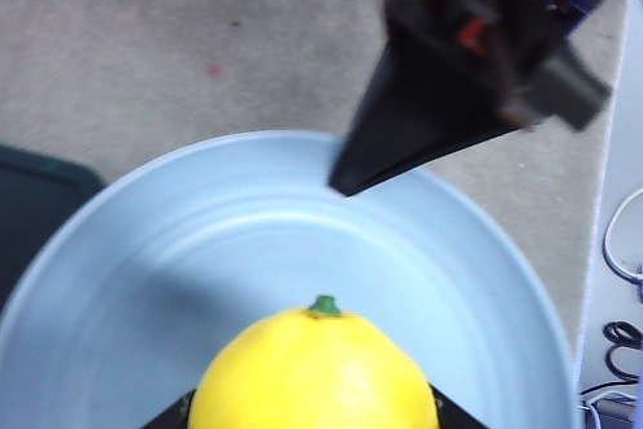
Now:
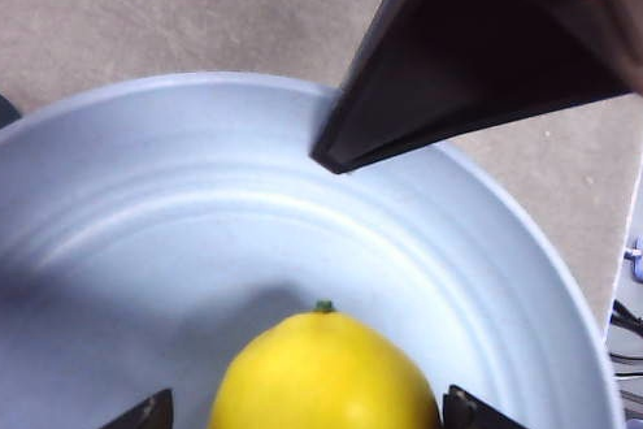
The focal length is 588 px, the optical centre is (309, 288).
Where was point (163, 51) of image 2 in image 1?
[210, 125]
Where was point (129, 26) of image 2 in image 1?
[183, 109]
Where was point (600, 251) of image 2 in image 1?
[572, 255]
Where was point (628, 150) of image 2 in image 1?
[588, 173]
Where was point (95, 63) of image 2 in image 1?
[159, 138]
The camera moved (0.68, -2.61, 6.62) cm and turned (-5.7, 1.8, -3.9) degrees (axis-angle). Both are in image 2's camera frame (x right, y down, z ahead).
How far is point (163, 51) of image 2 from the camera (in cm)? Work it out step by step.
Same point in image 1: (210, 125)
Lens distortion: small
Without the rotation = (210, 125) rotated by (5.7, -1.8, 3.9) degrees = (201, 52)
Disparity in x = 201 - 163 = 38 px
Pixels from centre = 201 - 309 = -108 px
Depth = (focal length * move right - pixels from centre * move ahead) / disparity = (588 * 0.68 - (-108) * 6.62) / 38 = (399.84 - (-714.96)) / 38 = 1114.8 / 38 = 29.3 cm
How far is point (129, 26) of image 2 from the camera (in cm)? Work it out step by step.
Same point in image 1: (183, 109)
Lens distortion: small
Without the rotation = (183, 109) rotated by (5.7, -1.8, 3.9) degrees = (174, 32)
Disparity in x = 174 - 129 = 45 px
Pixels from centre = 174 - 309 = -135 px
Depth = (focal length * move right - pixels from centre * move ahead) / disparity = (588 * 0.68 - (-135) * 6.62) / 45 = (399.84 - (-893.7)) / 45 = 1293.54 / 45 = 28.7 cm
